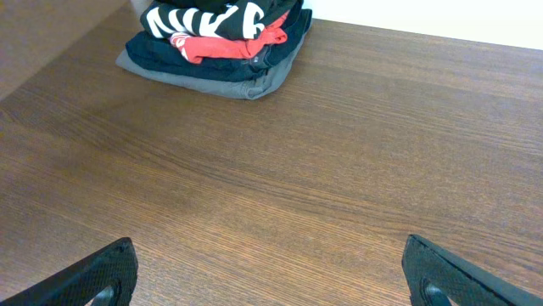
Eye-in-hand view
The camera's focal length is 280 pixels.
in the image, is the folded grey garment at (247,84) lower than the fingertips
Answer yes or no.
No

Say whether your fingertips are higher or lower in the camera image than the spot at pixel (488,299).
Higher

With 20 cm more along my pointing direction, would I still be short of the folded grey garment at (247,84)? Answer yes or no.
Yes

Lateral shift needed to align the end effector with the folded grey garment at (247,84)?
Left 39 mm

